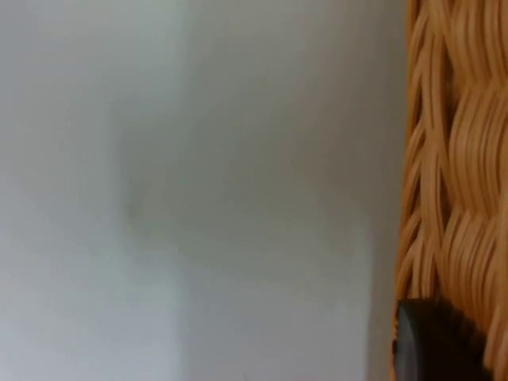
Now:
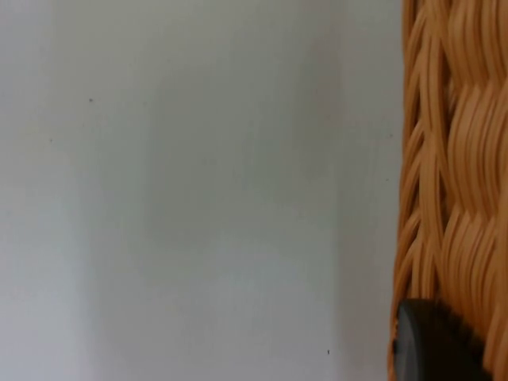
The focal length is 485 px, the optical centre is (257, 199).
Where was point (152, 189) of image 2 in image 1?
out of view
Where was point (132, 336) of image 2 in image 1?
out of view
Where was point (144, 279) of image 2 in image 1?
out of view
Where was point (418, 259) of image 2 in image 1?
moved
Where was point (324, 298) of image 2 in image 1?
out of view
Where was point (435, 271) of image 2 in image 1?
moved
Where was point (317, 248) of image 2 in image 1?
out of view
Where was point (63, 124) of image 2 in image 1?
out of view
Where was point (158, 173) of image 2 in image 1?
out of view
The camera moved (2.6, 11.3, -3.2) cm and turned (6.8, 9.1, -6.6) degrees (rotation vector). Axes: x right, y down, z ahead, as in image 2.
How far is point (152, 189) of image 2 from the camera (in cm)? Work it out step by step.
In image 1: out of view, so can't triangulate
Depth by eye ≈ 19.8 cm
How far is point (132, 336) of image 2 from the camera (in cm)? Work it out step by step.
In image 1: out of view, so can't triangulate
Depth by eye ≈ 20.3 cm
